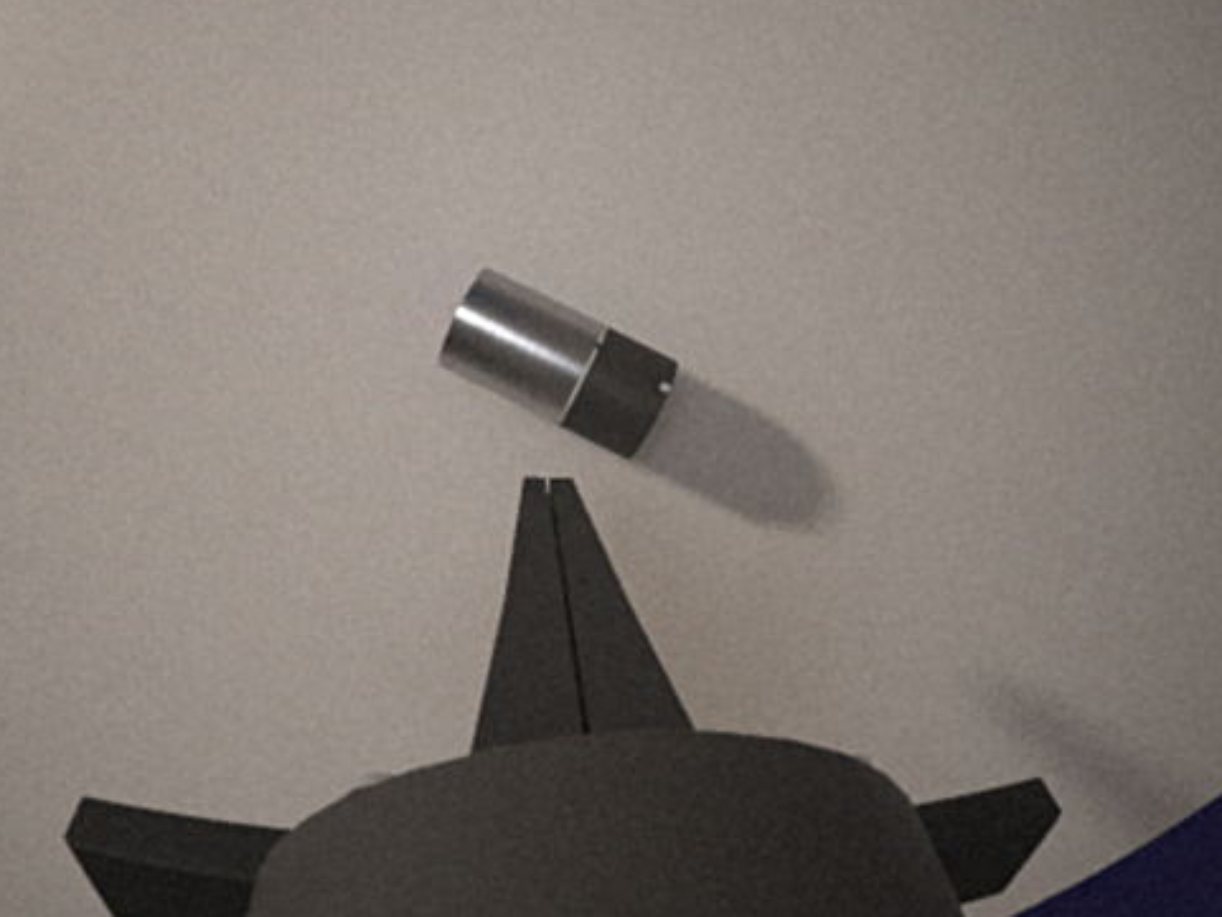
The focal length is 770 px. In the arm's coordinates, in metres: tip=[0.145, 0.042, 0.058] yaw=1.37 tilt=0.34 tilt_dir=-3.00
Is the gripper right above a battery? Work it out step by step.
Battery: at (557, 361)
Going straight down, the gripper lands at: (558, 438)
Offset right in the image ≈ 0.000 m
Offset up in the image ≈ 0.019 m
Image right, in the arm's axes = (cos(yaw), sin(yaw)) = (cos(1.37), sin(1.37)) = (0.199, 0.980)
Image up, in the arm's axes = (-sin(yaw), cos(yaw)) = (-0.980, 0.199)
Move = offset right * image right + offset up * image up = 0.000 * (0.199, 0.980) + 0.019 * (-0.980, 0.199) = (-0.019, 0.004) m
Goal = tip + move = (0.145, 0.042) + (-0.019, 0.004) = (0.126, 0.046) m
Distance to move = sqrt((-0.019)^2 + 0.004^2) = 0.019 m
Lined up (within 0.02 m)? 0.019 < 0.02, so yes
